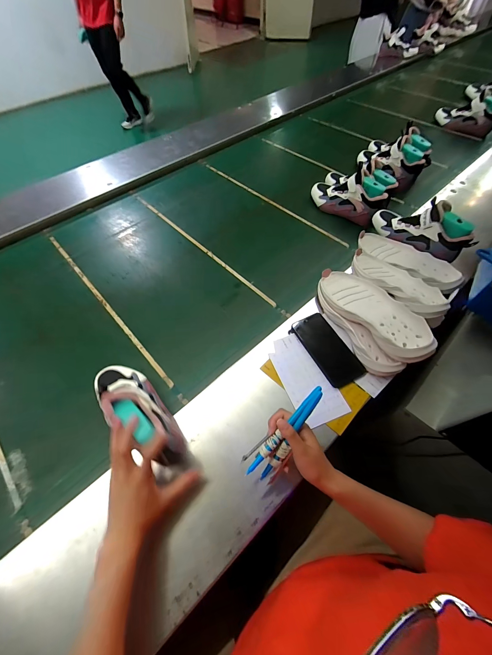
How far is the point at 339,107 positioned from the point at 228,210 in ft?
2.871

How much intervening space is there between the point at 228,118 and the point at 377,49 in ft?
3.497

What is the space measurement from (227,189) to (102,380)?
740 mm

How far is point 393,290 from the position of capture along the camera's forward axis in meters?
0.557

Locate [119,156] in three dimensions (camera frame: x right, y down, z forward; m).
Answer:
(-0.481, -0.649, 1.017)

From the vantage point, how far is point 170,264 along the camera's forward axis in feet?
2.465

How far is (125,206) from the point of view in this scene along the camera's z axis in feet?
2.969

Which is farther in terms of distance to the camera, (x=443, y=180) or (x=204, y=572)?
(x=443, y=180)

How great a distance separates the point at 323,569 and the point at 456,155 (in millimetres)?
1276

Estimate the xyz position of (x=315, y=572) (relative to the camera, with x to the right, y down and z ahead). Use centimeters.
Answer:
(10.3, 36.1, 39.5)

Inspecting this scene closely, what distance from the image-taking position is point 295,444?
381 mm

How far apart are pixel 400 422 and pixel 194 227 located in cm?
75.6

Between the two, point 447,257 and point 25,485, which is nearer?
point 25,485

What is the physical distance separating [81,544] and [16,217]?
94.3cm

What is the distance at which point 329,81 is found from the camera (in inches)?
64.22

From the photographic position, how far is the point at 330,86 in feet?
5.322

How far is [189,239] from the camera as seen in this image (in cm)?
80.1

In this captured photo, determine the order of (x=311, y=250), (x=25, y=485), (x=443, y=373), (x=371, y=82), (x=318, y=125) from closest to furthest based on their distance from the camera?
(x=25, y=485) → (x=443, y=373) → (x=311, y=250) → (x=318, y=125) → (x=371, y=82)

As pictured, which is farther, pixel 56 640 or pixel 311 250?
pixel 311 250

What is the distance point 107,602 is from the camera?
0.319m

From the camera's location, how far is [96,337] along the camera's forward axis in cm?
62.8

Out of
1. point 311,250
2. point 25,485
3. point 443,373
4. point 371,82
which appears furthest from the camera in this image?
point 371,82

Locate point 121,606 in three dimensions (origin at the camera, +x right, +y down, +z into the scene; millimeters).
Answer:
(-151, 340, 325)
